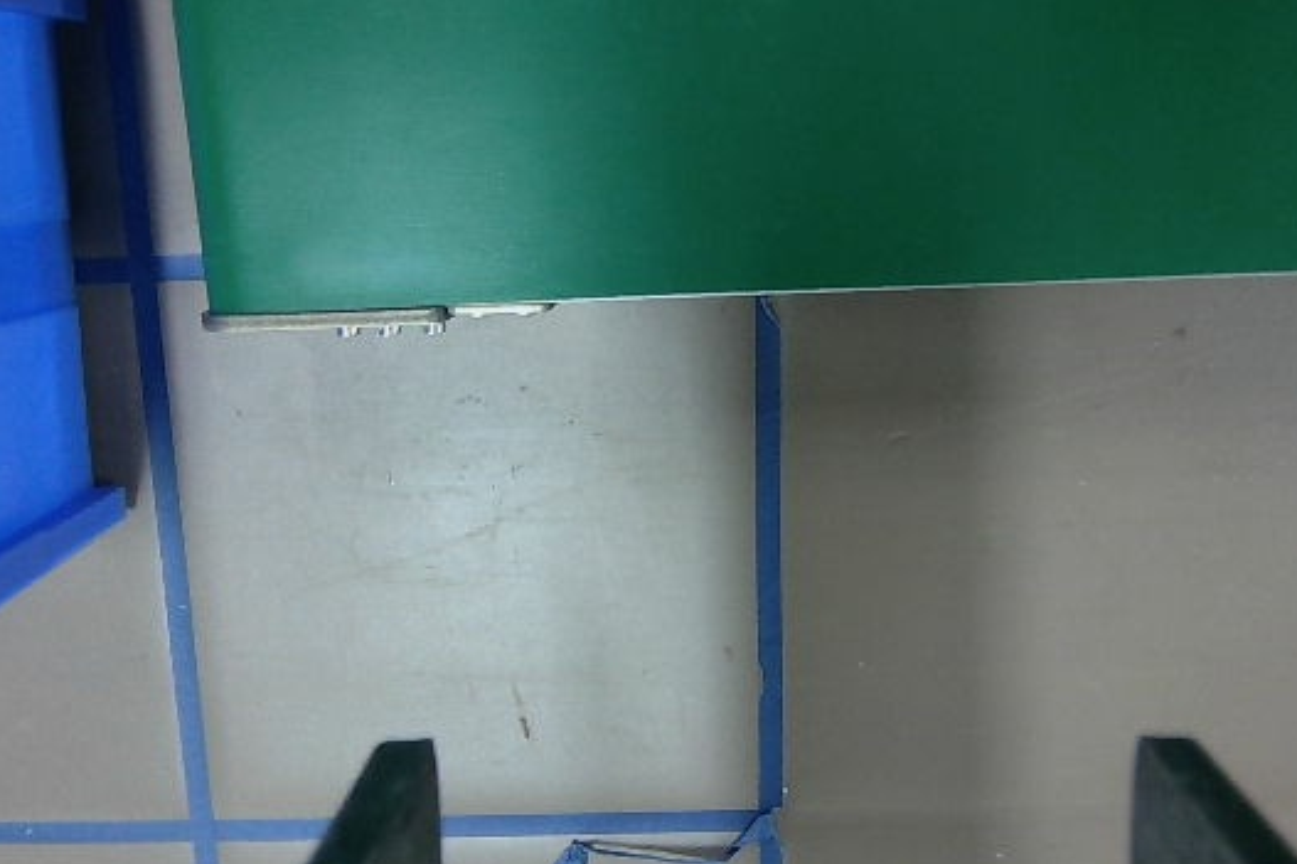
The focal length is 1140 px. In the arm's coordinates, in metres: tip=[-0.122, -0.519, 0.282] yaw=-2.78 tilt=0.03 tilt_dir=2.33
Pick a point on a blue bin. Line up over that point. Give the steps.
Blue bin: pixel (8, 500)
Where the gripper would land: (737, 396)
Gap right in the image ≈ -0.252 m
Gap up in the image ≈ -0.019 m
Image right, in the arm's axes = (cos(yaw), sin(yaw)) = (cos(-2.78), sin(-2.78)) = (-0.935, -0.354)
Image up, in the arm's axes = (-sin(yaw), cos(yaw)) = (0.354, -0.935)
Move = gap right · image right + gap up · image up = -0.252 · (-0.935, -0.354) + (-0.019) · (0.354, -0.935) = (0.229, 0.107) m
New position = tip + move = (-0.122, -0.519) + (0.229, 0.107) = (0.107, -0.412) m
Length of the move = √(0.229² + 0.107²) = 0.253 m
Lined up before moving (within 0.02 m)? 0.253 ≥ 0.02, so no
